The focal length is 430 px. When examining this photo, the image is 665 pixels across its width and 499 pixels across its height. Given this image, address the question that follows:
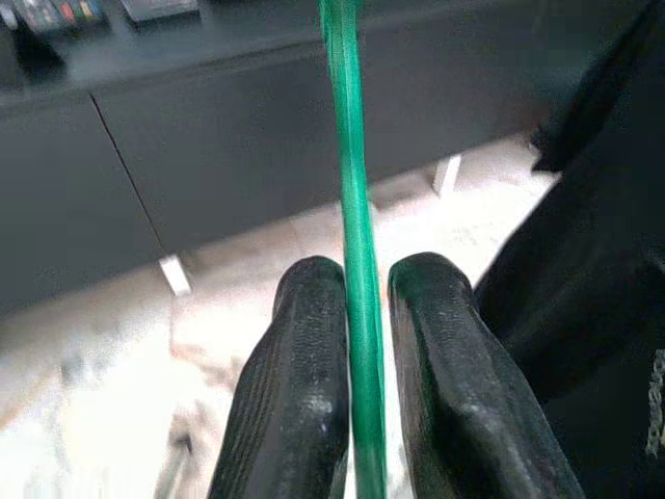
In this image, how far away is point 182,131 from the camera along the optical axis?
583 millimetres

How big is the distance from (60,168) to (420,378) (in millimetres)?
614

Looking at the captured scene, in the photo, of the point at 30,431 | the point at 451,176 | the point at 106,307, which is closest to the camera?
the point at 30,431

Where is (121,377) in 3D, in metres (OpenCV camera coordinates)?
(-0.436, 0.263, 0.843)

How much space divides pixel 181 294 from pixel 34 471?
0.40 metres

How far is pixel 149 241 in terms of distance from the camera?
708mm

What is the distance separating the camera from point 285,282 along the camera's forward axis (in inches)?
3.44

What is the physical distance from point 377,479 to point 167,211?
0.68 meters

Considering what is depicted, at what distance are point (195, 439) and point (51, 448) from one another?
259mm

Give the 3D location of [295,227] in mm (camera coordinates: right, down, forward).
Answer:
(-109, -51, 1087)

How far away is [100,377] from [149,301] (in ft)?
0.60

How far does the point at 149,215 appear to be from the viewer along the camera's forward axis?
66.8cm

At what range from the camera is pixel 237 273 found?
996 mm

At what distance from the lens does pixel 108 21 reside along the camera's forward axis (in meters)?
0.57

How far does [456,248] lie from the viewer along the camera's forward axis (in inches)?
42.16

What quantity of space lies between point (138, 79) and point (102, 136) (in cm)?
9.0

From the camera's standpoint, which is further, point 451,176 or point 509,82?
point 451,176

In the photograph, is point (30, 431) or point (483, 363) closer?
point (483, 363)

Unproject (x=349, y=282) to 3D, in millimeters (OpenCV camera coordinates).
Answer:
(2, 7, 89)

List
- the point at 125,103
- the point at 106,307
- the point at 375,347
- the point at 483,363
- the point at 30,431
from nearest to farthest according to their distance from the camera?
the point at 483,363 → the point at 375,347 → the point at 125,103 → the point at 30,431 → the point at 106,307

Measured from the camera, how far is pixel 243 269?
100.4 cm

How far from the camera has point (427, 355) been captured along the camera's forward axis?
6.3cm
